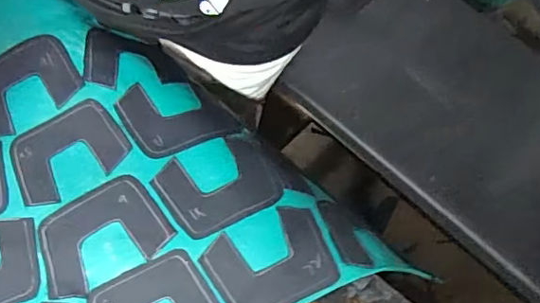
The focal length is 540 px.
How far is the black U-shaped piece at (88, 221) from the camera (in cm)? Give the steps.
Opposite edges: (48, 290), (167, 220)
Real size: about 12.0 cm
Size in the image = sqrt((167 - 48)^2 + (290 - 220)^2) = 138 px
Distance from the camera = focal length * real size / size in the image = 540 * 12.0 / 138 = 47.0 cm
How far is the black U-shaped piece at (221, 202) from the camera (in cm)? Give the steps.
Opposite edges: (167, 209), (271, 158)
Real size: about 10.5 cm
Size in the image = sqrt((271 - 167)^2 + (209 - 158)^2) = 116 px
Distance from the camera = focal length * real size / size in the image = 540 * 10.5 / 116 = 48.9 cm
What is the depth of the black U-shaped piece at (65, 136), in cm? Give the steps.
Opposite edges: (17, 183), (120, 128)
Real size: about 10.7 cm
Size in the image = sqrt((120 - 17)^2 + (183 - 128)^2) = 117 px
Distance from the camera = focal length * real size / size in the image = 540 * 10.7 / 117 = 49.4 cm
